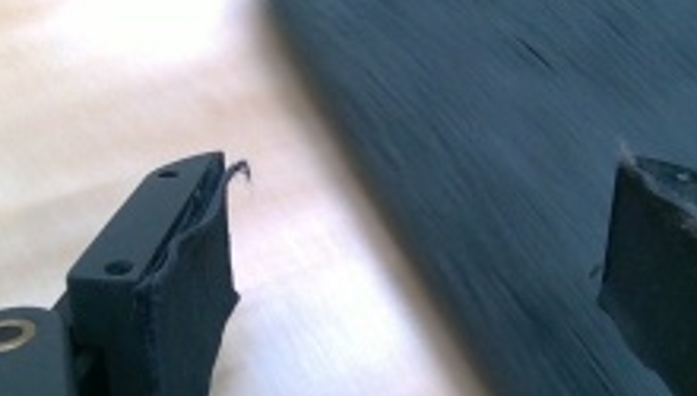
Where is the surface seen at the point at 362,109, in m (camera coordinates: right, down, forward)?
(0.003, -0.019, 0.147)

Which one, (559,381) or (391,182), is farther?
(391,182)

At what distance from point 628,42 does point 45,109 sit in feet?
0.44

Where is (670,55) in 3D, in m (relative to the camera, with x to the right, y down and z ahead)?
(0.078, -0.034, 0.165)

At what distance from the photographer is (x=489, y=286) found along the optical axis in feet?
0.42

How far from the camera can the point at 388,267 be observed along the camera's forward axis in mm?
135

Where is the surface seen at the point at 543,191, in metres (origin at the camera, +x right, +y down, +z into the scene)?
(0.037, -0.001, 0.132)

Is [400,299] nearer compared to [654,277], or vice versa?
[654,277]

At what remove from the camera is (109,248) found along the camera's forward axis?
7.4 centimetres

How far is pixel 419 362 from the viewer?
0.415ft

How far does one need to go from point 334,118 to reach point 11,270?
0.07 meters

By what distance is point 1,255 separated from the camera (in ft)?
0.41

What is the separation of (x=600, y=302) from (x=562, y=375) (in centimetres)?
1.8

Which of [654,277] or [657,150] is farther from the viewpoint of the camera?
[657,150]

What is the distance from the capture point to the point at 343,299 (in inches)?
5.14

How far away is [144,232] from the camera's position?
77 mm

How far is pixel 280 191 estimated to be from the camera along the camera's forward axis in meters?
0.14

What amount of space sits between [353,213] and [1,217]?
0.220 feet

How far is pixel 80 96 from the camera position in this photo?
0.473ft

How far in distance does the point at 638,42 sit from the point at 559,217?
0.207ft

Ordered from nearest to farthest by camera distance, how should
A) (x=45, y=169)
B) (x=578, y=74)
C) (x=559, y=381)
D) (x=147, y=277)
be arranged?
(x=147, y=277) < (x=559, y=381) < (x=45, y=169) < (x=578, y=74)

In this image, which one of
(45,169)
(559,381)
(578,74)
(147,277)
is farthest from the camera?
(578,74)

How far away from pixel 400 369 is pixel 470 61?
7.1 cm
